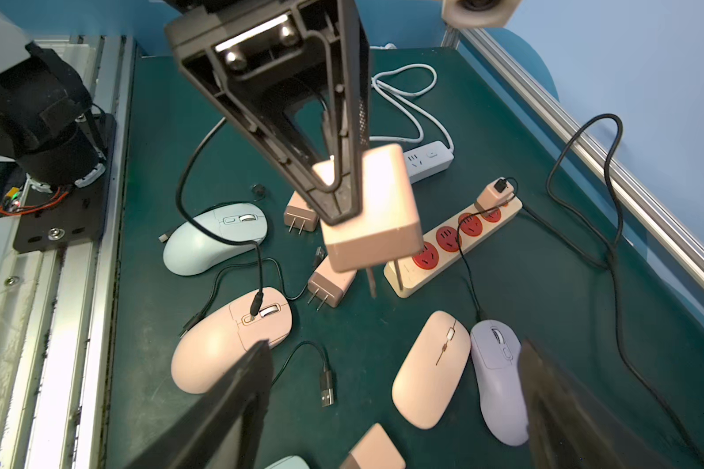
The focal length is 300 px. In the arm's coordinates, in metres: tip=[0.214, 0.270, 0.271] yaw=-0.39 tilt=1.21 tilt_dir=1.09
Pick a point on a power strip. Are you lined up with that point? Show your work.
Power strip: pixel (451, 237)
Spot straight below the gripper: (325, 442)
Error right in the picture ≈ 0.144 m
Error up in the picture ≈ 0.220 m
Picture right, in the arm's axes = (cos(yaw), sin(yaw)) = (cos(-0.39), sin(-0.39)) = (0.925, -0.380)
Picture up, in the arm's axes = (-sin(yaw), cos(yaw)) = (0.380, 0.925)
Move = error right × picture right + error up × picture up = 0.144 × (0.925, -0.380) + 0.220 × (0.380, 0.925) = (0.217, 0.149) m
Target = tip + move = (0.214, 0.270) + (0.217, 0.149) = (0.431, 0.419) m
Length of the move = √(0.217² + 0.149²) = 0.263 m
Lined up (within 0.02 m)? 0.263 ≥ 0.02, so no
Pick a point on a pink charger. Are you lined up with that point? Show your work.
Pink charger: pixel (378, 219)
Spot straight below the gripper: (325, 442)
Error right in the picture ≈ -0.005 m, ignoring height (the point only appears right of the landing spot because of the viewpoint)
Error up in the picture ≈ 0.055 m
Picture right, in the arm's axes = (cos(yaw), sin(yaw)) = (cos(-0.39), sin(-0.39)) = (0.925, -0.380)
Picture up, in the arm's axes = (-sin(yaw), cos(yaw)) = (0.380, 0.925)
Move = error right × picture right + error up × picture up = -0.005 × (0.925, -0.380) + 0.055 × (0.380, 0.925) = (0.016, 0.053) m
Target = tip + move = (0.214, 0.270) + (0.016, 0.053) = (0.230, 0.323) m
Length of the move = √(0.016² + 0.053²) = 0.055 m
Lined up (within 0.02 m)? 0.055 ≥ 0.02, so no
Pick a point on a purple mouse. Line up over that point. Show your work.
Purple mouse: pixel (499, 379)
Spot straight below the gripper: (325, 442)
Error right in the picture ≈ 0.180 m
Error up in the picture ≈ 0.054 m
Picture right, in the arm's axes = (cos(yaw), sin(yaw)) = (cos(-0.39), sin(-0.39)) = (0.925, -0.380)
Picture up, in the arm's axes = (-sin(yaw), cos(yaw)) = (0.380, 0.925)
Move = error right × picture right + error up × picture up = 0.180 × (0.925, -0.380) + 0.054 × (0.380, 0.925) = (0.187, -0.018) m
Target = tip + move = (0.214, 0.270) + (0.187, -0.018) = (0.401, 0.252) m
Length of the move = √(0.187² + (-0.018)²) = 0.188 m
Already lined up (within 0.02 m)? 0.188 ≥ 0.02, so no
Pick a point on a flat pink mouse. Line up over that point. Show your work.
Flat pink mouse: pixel (428, 370)
Spot straight below the gripper: (325, 442)
Error right in the picture ≈ 0.099 m
Error up in the picture ≈ 0.058 m
Picture right, in the arm's axes = (cos(yaw), sin(yaw)) = (cos(-0.39), sin(-0.39)) = (0.925, -0.380)
Picture up, in the arm's axes = (-sin(yaw), cos(yaw)) = (0.380, 0.925)
Move = error right × picture right + error up × picture up = 0.099 × (0.925, -0.380) + 0.058 × (0.380, 0.925) = (0.114, 0.016) m
Target = tip + move = (0.214, 0.270) + (0.114, 0.016) = (0.328, 0.286) m
Length of the move = √(0.114² + 0.016²) = 0.115 m
Already lined up (within 0.02 m)? 0.115 ≥ 0.02, so no
